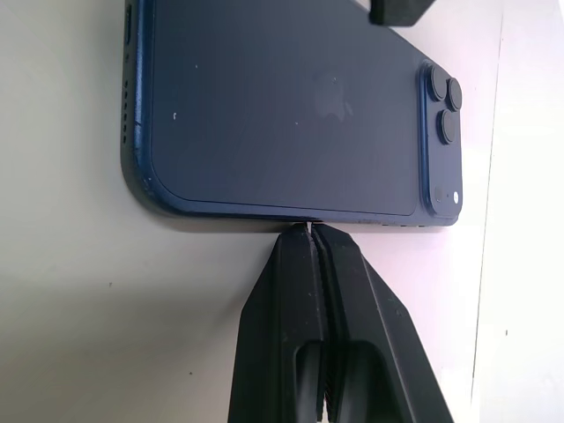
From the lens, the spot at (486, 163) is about 0.234 m away.
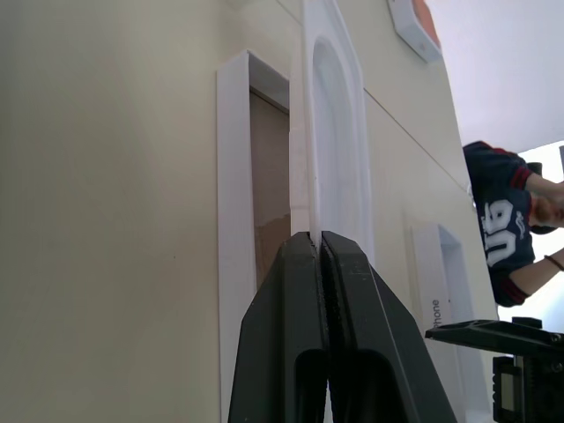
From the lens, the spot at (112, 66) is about 0.132 m away.
